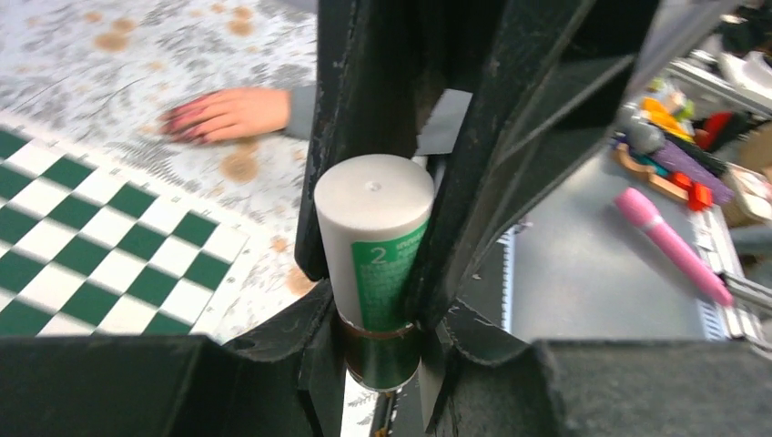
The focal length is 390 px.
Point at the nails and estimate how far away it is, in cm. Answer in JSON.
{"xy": [187, 123], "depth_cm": 47.9}
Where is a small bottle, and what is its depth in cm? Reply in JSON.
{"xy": [378, 245], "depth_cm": 7.4}
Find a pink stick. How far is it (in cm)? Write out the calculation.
Pixel: (669, 241)
Edges: (622, 193), (732, 303)
Apparent size = sqrt((732 - 622)^2 + (303 - 193)^2) = 156 px
True size: about 23.4 cm
Depth = focal length * true size / apparent size = 390 * 23.4 / 156 = 58.5 cm
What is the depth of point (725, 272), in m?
0.641
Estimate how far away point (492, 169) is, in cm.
7.3
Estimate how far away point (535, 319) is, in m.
0.510
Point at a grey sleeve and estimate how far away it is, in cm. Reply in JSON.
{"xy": [300, 98], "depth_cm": 52.5}
